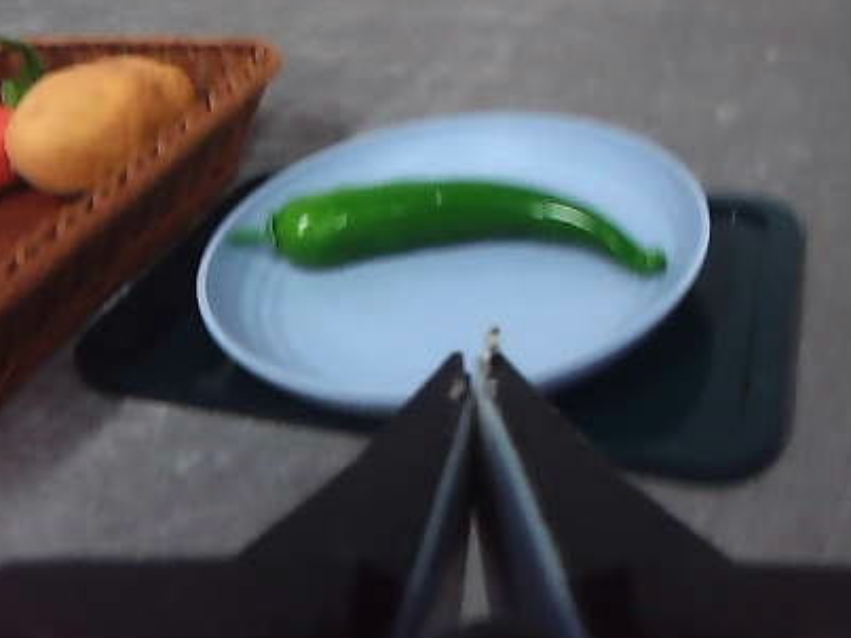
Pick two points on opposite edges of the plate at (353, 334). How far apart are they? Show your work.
Physical size ~ 19.3 cm
Edge pixels: (196, 294), (709, 222)
Size in the image = sqrt((709 - 196)**2 + (294 - 222)**2) = 518 px
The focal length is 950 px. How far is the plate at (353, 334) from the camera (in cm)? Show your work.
Distance from the camera = focal length * physical size / size in the image = 950 * 19.3 / 518 = 35.4 cm
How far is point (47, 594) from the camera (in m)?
0.055
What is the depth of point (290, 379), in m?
0.310
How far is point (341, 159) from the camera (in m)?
0.441
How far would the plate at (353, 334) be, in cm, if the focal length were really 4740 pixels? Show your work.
Distance from the camera = focal length * physical size / size in the image = 4740 * 19.3 / 518 = 176.6 cm
